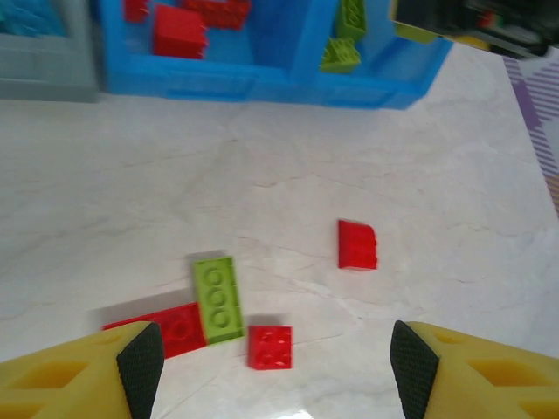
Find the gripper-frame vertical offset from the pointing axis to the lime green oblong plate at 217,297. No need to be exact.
104 mm down.
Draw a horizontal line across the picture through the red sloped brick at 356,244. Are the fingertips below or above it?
Below.
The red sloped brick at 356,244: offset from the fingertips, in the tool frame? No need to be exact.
76 mm right, 96 mm down and 205 mm forward.
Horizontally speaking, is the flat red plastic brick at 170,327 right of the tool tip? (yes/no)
No.
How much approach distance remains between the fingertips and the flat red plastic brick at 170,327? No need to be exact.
109 mm.
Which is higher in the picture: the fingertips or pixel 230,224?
Pixel 230,224.
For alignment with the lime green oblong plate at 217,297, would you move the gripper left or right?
Left.
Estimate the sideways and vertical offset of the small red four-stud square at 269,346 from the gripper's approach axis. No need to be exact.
4 mm left and 137 mm down.
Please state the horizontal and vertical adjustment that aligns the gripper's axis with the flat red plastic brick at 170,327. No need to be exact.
72 mm left and 104 mm down.
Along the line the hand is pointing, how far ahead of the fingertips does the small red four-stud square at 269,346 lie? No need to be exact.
122 mm.
